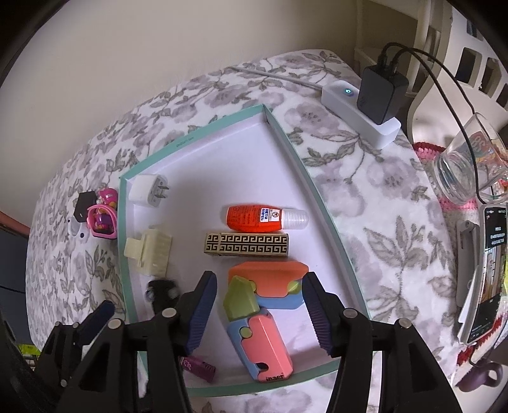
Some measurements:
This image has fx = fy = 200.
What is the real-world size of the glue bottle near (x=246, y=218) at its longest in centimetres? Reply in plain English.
Best guess, 7.6 centimetres.
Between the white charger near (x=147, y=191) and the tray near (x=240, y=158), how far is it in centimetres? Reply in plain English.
12.4 centimetres or so.
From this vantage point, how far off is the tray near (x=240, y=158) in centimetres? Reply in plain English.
I'd say 22.8 centimetres.
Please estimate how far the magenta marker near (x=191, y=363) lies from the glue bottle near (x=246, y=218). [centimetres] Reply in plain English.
Somewhere around 16.1 centimetres.
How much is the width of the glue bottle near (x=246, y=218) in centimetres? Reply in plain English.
roughly 2.5 centimetres
